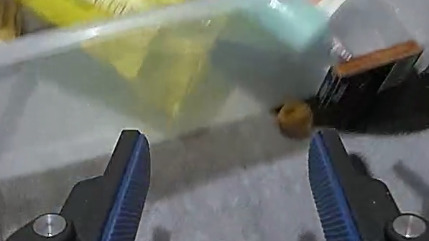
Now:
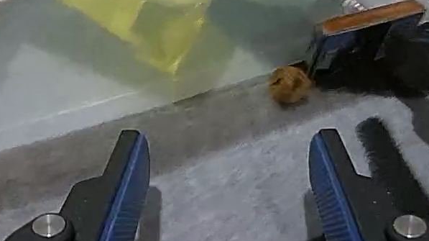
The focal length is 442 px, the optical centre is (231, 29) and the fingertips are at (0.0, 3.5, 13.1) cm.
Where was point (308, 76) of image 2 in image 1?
[314, 110]
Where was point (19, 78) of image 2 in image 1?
[36, 107]
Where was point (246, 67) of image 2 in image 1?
[242, 105]
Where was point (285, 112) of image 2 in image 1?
[281, 145]
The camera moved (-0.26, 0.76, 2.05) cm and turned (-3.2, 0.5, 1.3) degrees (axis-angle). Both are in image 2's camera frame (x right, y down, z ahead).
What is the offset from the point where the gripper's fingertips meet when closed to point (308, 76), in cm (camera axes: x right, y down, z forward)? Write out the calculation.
Match in image 1: (314, 110)
Lens distortion: small
With the camera's turn undone = (314, 110) rotated by (3.2, -0.5, -1.3) degrees = (311, 83)
Parallax in y = 83 - 76 = 7 px, too small to triangulate
Depth ≈ 16.4 cm
Right of the camera = (x - centre x) · depth / focal length = (308 - 231) · 16.4 / 442 = 2.9 cm
Down from the camera = (y - centre y) · depth / focal length = (76 - 29) · 16.4 / 442 = 1.7 cm
From the fingertips = (right, down, depth) - fingertips = (2.9, 1.7, 16.4) - (0.0, 3.5, 13.1) = (2.9, -1.8, 3.3) cm
Is that point where the fingertips would close? no
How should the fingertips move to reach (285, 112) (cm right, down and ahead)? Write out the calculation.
Match in image 1: (281, 145)
Lens distortion: small
With the camera's turn undone = (281, 145) rotated by (3.2, -0.5, -1.3) degrees = (279, 118)
Parallax in x = 279 - 285 = -6 px, too small to triangulate
Depth ≈ 15.8 cm
Right of the camera = (x - centre x) · depth / focal length = (285 - 231) · 15.8 / 442 = 1.9 cm
Down from the camera = (y - centre y) · depth / focal length = (112 - 29) · 15.8 / 442 = 3.0 cm
From the fingertips = (right, down, depth) - fingertips = (1.9, 3.0, 15.8) - (0.0, 3.5, 13.1) = (1.9, -0.5, 2.7) cm
Is that point where the fingertips would close? no
